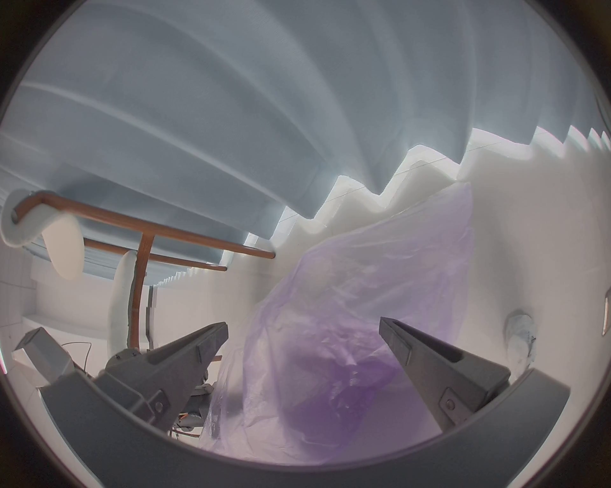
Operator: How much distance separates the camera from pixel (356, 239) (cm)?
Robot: approx. 40.1 centimetres
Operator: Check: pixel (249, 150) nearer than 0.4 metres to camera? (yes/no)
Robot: yes
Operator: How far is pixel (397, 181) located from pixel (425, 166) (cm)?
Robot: approx. 8.8 centimetres
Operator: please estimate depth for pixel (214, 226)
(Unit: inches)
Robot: approx. 17.3 inches
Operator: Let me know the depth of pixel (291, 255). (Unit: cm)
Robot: approx. 52.3 centimetres
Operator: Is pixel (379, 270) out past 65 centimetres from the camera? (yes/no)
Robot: no
